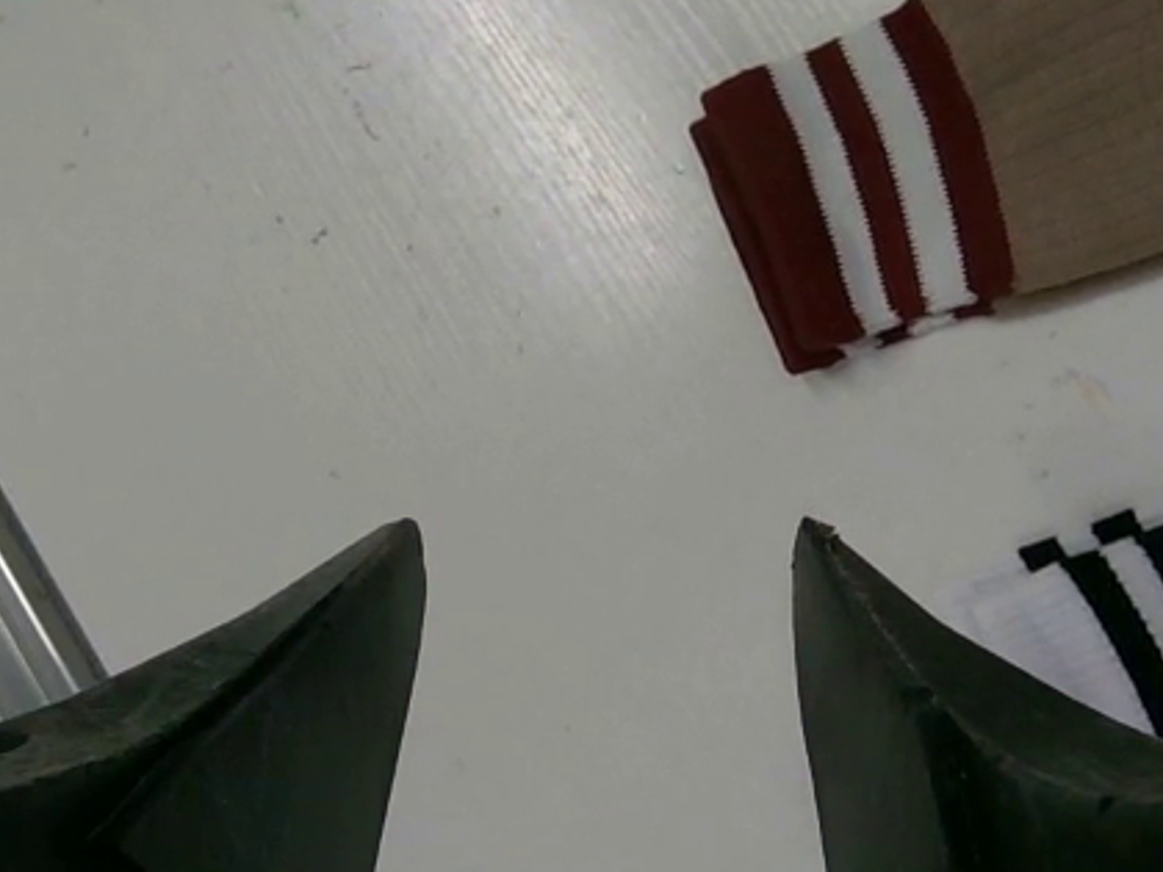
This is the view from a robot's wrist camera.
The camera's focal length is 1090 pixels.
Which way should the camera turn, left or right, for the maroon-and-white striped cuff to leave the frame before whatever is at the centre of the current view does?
left
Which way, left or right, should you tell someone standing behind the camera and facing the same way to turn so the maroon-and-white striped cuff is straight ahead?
right
